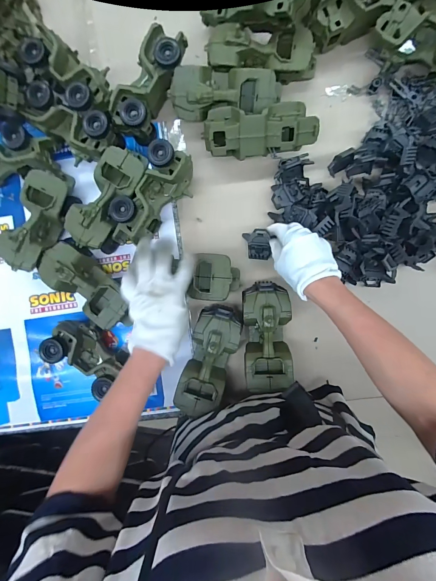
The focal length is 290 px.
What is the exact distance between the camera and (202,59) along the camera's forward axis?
54.6 cm

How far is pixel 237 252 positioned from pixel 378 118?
1.145 feet

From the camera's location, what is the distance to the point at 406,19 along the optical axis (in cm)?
45.1

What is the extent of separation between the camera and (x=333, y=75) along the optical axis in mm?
528

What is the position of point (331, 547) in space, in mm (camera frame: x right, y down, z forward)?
(71, 160, 180)

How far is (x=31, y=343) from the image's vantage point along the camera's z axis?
1.888ft

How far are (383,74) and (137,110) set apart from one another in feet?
1.420

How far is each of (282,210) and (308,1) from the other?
31.2cm

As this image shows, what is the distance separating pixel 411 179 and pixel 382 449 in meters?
0.500

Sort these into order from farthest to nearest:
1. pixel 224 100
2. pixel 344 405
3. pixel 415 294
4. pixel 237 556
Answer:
pixel 415 294
pixel 224 100
pixel 344 405
pixel 237 556

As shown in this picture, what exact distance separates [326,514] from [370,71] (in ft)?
2.174

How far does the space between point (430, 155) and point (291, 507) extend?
578 millimetres

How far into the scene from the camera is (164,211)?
1.820ft

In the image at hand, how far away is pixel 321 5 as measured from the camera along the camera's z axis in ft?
1.521

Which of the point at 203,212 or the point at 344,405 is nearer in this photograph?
the point at 344,405

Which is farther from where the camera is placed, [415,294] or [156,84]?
[415,294]

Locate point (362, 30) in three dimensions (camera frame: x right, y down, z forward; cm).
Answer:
(25.2, -45.4, 50.6)

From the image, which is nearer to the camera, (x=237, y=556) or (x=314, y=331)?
(x=237, y=556)

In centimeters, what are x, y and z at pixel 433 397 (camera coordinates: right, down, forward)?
(22.6, 11.2, 30.3)

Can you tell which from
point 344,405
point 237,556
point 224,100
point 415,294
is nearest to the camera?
point 237,556

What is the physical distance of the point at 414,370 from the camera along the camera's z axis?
0.320 meters

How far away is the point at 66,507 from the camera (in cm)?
29.9

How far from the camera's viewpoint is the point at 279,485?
234 millimetres
